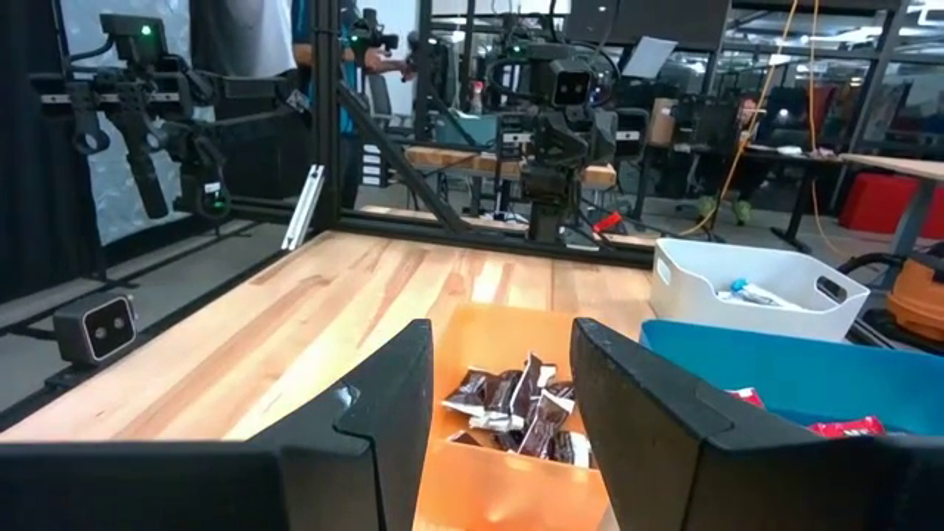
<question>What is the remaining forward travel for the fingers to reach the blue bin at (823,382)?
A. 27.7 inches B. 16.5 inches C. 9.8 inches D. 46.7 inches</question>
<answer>C. 9.8 inches</answer>
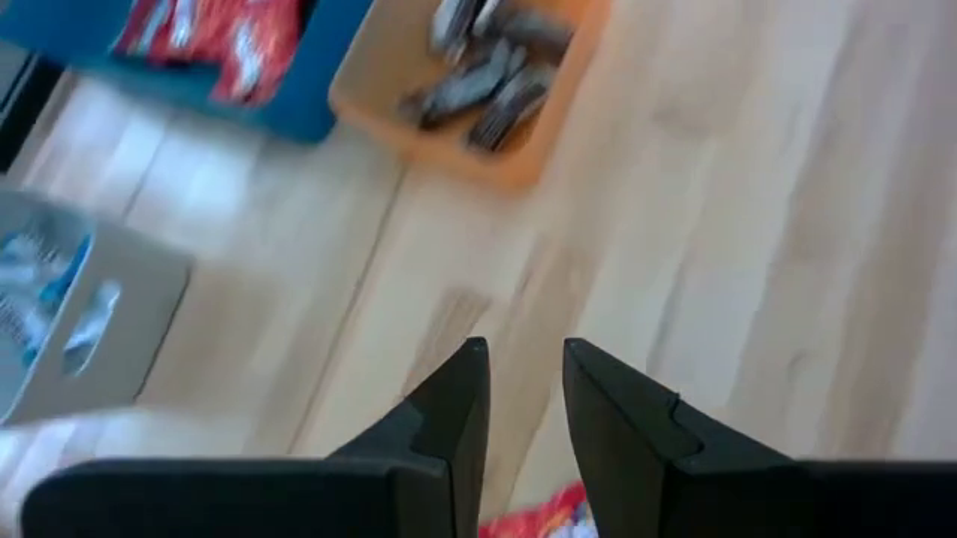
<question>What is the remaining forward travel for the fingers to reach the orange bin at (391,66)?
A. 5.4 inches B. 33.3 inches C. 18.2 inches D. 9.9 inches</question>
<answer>D. 9.9 inches</answer>
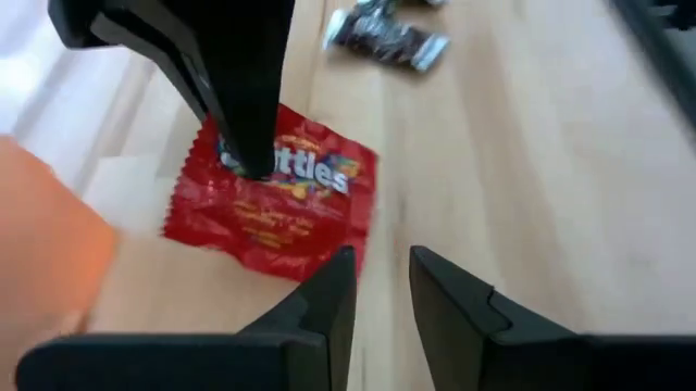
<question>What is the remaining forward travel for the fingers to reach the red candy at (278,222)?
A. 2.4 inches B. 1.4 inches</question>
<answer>B. 1.4 inches</answer>
